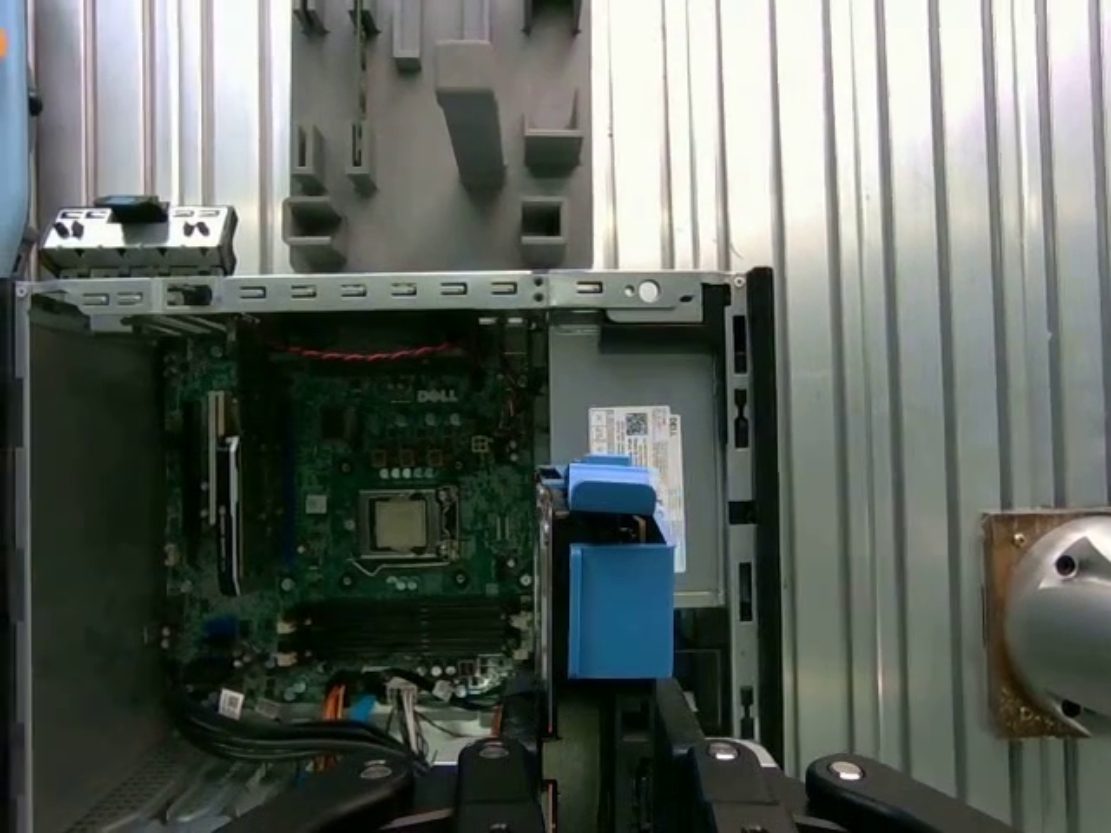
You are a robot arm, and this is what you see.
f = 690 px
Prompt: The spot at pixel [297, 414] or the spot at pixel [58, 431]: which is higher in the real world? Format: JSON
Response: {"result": "spot at pixel [58, 431]"}

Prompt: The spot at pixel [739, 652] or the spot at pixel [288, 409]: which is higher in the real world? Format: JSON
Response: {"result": "spot at pixel [739, 652]"}

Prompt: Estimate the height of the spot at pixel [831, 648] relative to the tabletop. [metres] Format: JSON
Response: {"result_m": 0.000}

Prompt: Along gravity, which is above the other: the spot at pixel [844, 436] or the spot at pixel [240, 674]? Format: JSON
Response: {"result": "spot at pixel [240, 674]"}

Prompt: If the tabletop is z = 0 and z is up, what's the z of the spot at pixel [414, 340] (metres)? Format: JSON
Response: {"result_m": 0.159}

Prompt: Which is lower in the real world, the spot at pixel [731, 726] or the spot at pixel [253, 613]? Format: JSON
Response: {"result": "spot at pixel [253, 613]"}

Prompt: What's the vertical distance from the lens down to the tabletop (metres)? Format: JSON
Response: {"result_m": 0.474}

